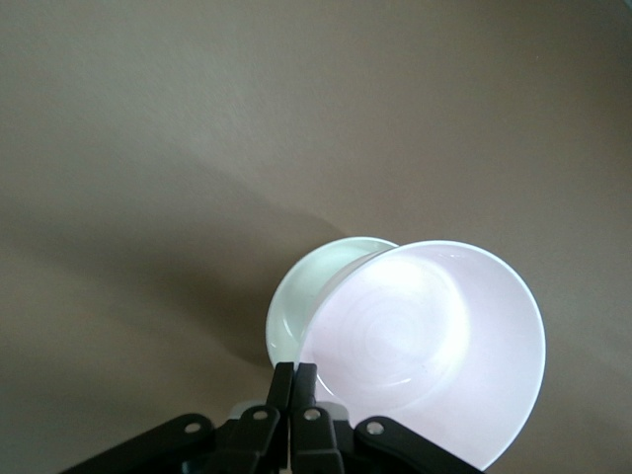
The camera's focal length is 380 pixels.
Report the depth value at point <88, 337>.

10.2 inches

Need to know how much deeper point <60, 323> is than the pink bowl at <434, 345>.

1.6 inches

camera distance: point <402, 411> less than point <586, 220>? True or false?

true

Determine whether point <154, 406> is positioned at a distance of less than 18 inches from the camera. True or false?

true

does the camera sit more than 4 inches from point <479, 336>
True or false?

true

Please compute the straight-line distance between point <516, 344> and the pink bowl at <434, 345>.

1.7 inches

